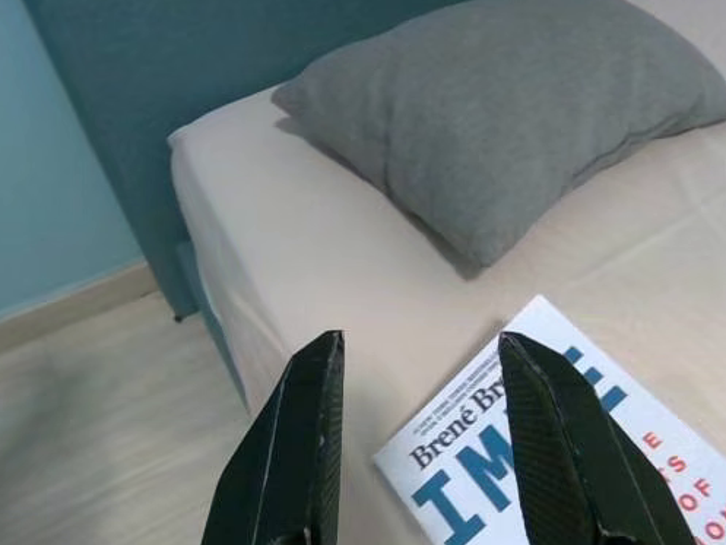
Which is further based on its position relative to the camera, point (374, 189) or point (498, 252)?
point (374, 189)

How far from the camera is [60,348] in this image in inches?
36.88

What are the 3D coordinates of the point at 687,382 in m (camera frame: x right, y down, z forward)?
(0.227, 0.077, 0.409)

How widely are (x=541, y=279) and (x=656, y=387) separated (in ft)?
0.376

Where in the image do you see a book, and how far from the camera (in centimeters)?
[494,510], 32.6 centimeters

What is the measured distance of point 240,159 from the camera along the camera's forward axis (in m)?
0.593

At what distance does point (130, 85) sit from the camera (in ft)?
2.002

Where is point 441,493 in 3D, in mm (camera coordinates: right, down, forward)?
(46, 128, 342)

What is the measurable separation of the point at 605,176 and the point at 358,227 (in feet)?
0.788

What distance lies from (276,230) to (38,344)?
24.64 inches

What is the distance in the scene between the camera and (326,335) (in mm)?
107

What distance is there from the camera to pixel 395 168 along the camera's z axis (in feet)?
1.617

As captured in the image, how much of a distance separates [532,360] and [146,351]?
918mm

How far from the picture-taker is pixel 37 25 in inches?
22.72

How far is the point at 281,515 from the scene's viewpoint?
0.223ft

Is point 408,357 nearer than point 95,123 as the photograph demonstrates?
Yes

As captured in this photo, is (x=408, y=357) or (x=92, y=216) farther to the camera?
(x=92, y=216)

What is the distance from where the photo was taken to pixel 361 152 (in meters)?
0.525
